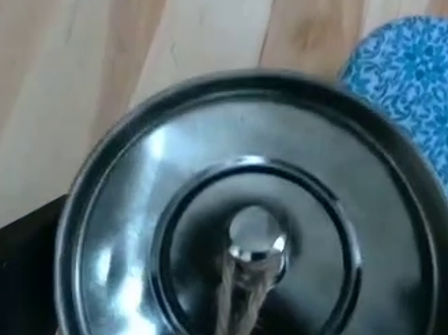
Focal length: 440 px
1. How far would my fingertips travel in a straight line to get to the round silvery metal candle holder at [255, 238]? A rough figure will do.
~0.04 m.
